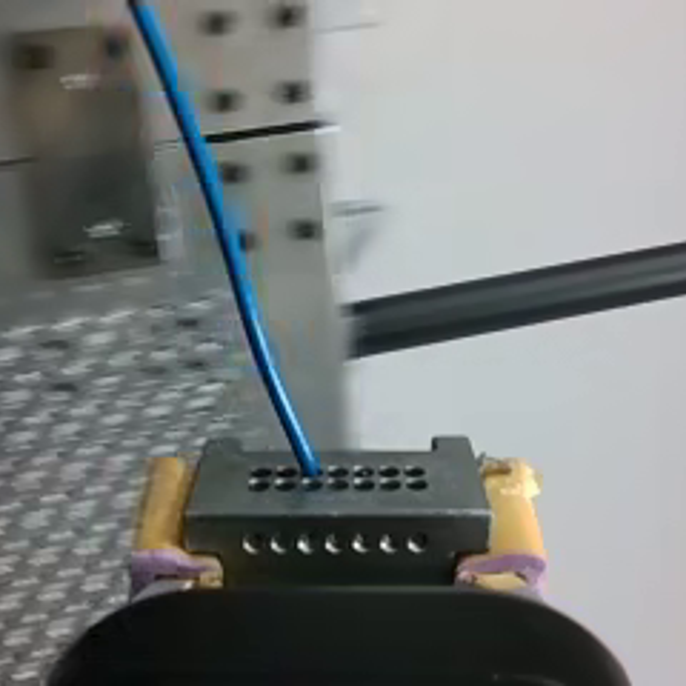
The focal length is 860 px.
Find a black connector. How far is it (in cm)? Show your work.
Location: (335, 527)
Opposite edges: (184, 511), (490, 511)
Size in the image = 490 - 184 = 306 px
Actual size ≈ 4.0 cm
Distance = focal length * actual size / size in the image = 860 * 4.0 / 306 = 11.2 cm
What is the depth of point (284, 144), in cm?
37.8
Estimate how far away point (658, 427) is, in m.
0.506
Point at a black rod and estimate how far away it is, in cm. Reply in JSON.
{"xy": [638, 272], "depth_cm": 47.1}
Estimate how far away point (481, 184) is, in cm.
44.7
